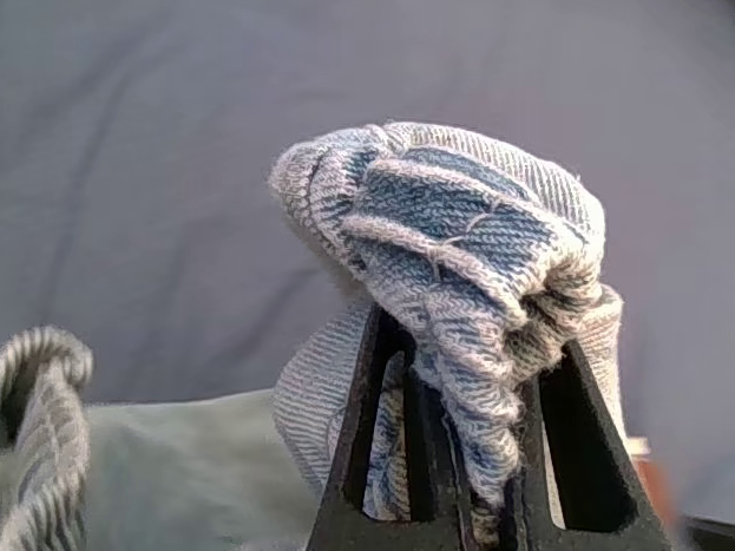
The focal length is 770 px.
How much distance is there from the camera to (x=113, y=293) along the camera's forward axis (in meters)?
0.458

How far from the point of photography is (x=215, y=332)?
0.473 metres

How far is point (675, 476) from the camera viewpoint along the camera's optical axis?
57.9cm

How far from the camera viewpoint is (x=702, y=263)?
69.0cm

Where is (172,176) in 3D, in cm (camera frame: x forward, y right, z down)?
(49.9, -12.4, -6.3)

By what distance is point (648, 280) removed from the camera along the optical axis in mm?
649

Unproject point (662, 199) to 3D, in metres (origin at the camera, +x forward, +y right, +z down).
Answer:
(0.695, 0.270, -0.069)

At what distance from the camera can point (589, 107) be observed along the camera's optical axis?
0.694 meters

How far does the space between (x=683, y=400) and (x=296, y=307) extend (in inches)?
13.18

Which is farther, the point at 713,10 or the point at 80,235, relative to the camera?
the point at 713,10

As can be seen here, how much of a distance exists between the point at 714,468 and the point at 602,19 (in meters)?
0.434

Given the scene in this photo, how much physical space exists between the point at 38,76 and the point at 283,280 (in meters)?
0.197

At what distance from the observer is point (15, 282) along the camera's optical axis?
17.38 inches

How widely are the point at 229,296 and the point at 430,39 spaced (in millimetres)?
291

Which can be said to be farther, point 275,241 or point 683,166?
point 683,166

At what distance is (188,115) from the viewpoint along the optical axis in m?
0.517

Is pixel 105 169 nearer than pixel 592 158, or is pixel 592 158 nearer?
pixel 105 169

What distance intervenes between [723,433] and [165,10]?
54.1cm

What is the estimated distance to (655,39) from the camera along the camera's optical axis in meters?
0.780

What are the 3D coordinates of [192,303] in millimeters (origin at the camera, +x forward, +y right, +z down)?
(474, -106, 17)

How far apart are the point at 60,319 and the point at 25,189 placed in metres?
0.083
